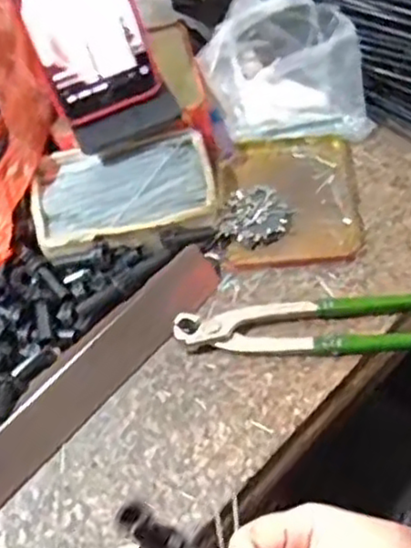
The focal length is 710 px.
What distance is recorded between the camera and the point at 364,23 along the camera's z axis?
23.72 inches

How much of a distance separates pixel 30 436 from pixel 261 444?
152 millimetres

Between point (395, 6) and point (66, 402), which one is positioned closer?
point (66, 402)

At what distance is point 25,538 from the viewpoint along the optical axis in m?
0.433

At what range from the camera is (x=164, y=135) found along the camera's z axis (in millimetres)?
568

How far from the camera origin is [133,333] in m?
0.507

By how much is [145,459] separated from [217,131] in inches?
10.81

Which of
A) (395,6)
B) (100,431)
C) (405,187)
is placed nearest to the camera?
(100,431)

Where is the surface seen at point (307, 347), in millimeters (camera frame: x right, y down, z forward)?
(69, 50, 476)

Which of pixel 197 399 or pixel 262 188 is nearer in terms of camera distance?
pixel 197 399

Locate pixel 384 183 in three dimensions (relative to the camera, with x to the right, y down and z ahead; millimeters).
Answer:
(140, -69, 561)

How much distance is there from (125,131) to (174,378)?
197 mm

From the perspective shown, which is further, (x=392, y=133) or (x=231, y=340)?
(x=392, y=133)

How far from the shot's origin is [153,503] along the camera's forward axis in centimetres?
43.5

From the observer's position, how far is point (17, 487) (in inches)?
18.14

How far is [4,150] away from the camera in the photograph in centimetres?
54.9

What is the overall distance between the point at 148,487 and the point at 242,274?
170mm

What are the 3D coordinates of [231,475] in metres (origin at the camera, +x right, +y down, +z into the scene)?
(0.016, 0.126, 0.436)

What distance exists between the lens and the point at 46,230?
530 millimetres

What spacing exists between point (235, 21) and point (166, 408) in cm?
30.2

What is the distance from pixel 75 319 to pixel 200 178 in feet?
0.473

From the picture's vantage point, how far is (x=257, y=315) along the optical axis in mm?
489

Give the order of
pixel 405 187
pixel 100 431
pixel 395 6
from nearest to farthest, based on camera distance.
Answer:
pixel 100 431 → pixel 405 187 → pixel 395 6
